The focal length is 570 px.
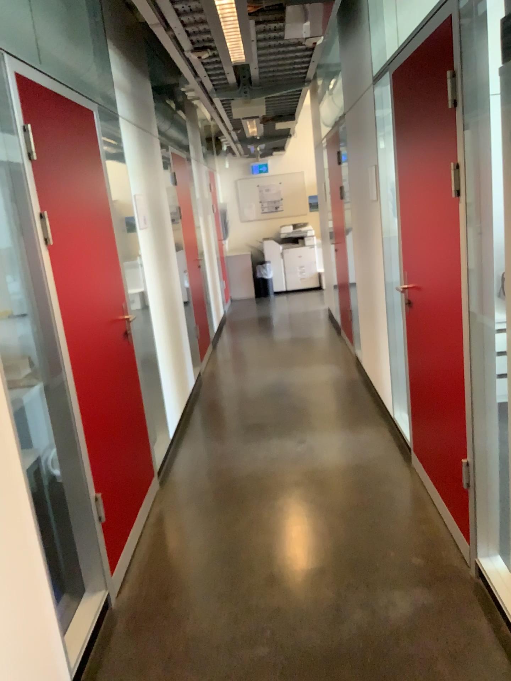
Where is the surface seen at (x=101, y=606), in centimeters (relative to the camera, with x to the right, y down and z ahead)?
(-63, 112, 234)

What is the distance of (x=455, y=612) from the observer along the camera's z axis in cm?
213

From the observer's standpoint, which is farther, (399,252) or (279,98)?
(279,98)

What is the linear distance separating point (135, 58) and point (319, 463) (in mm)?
2967

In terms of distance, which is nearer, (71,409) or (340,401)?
(71,409)

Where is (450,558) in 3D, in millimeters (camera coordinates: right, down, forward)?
(824, 952, 2406)

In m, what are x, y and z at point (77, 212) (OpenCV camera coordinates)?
(-0.78, -0.53, 2.50)

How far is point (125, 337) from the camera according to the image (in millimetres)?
3018

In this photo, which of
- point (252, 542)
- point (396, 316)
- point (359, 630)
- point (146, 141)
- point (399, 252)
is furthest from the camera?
point (146, 141)

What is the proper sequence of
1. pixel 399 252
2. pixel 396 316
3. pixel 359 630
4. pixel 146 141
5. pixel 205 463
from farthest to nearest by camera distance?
pixel 146 141, pixel 205 463, pixel 396 316, pixel 399 252, pixel 359 630

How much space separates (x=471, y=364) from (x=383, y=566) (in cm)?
97

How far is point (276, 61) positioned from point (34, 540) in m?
2.77

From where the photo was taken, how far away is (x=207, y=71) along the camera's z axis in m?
3.29

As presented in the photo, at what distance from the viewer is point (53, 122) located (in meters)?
2.27

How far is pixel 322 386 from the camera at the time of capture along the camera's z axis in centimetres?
484

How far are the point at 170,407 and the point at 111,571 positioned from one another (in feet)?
5.44

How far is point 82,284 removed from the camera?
2.51 meters

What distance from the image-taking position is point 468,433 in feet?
7.11

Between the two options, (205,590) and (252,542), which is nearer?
(205,590)

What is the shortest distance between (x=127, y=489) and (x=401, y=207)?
1.93 m

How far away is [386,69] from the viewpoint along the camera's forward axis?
9.16 feet

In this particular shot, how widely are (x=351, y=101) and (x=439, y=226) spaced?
81.8 inches

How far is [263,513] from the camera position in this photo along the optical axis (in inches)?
117
